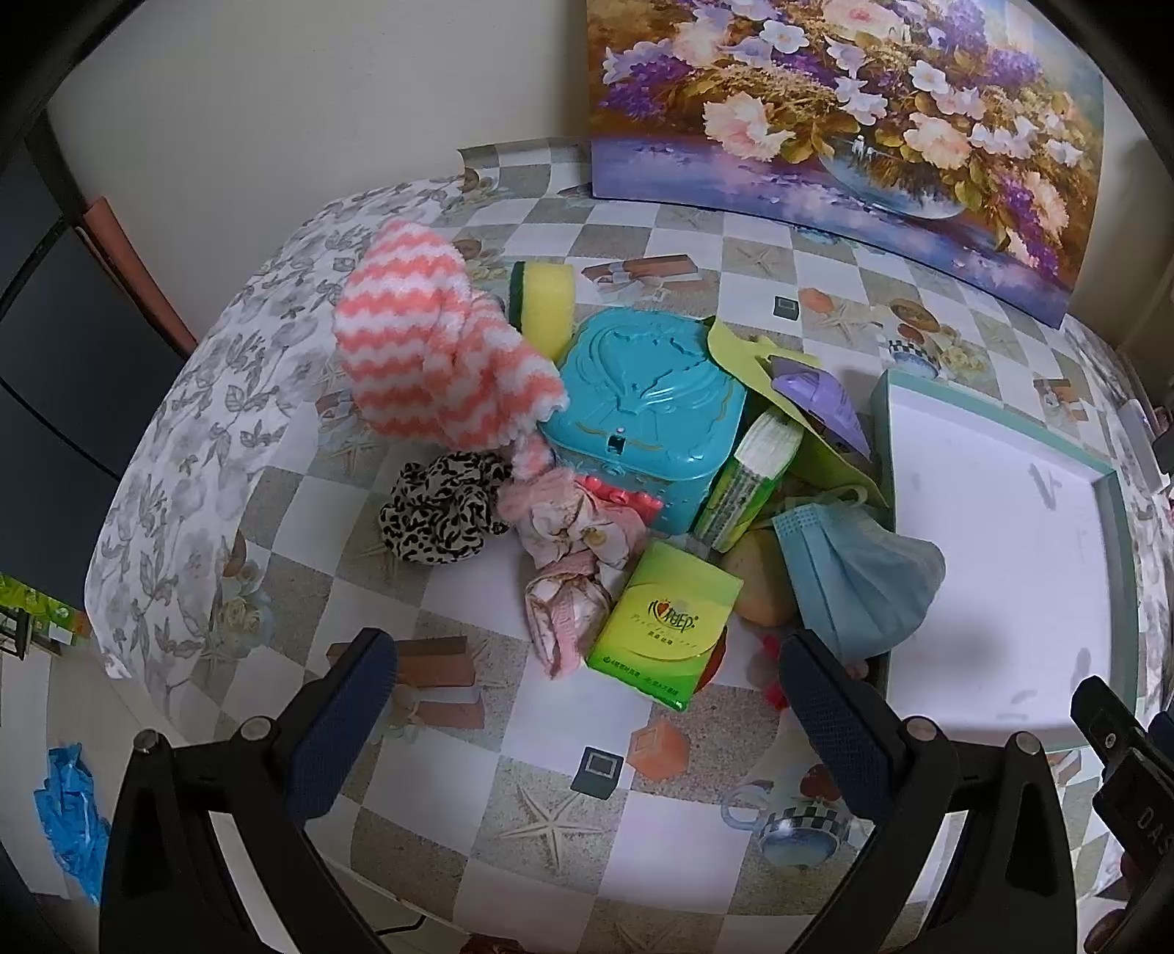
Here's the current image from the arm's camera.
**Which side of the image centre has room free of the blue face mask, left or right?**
left

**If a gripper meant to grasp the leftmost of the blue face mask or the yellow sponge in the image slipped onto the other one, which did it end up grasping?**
the blue face mask

